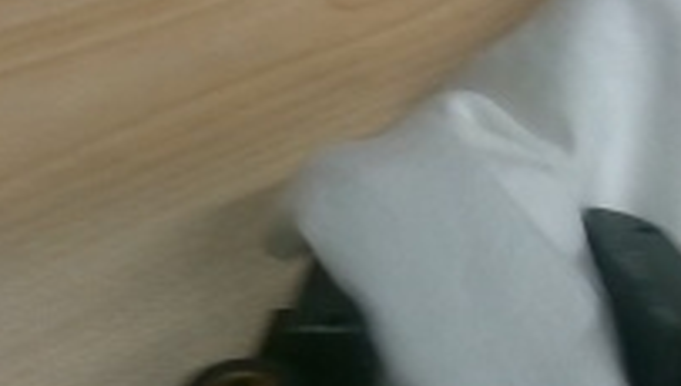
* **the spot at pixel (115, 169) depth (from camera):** 5 in
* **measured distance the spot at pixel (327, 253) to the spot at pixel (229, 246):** 1 in
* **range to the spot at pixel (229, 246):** 5 in
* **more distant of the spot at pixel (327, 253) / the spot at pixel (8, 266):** The spot at pixel (8, 266)
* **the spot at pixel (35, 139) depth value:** 5 in
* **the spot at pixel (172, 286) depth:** 4 in
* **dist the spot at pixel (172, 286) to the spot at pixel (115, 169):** 1 in
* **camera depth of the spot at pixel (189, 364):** 4 in
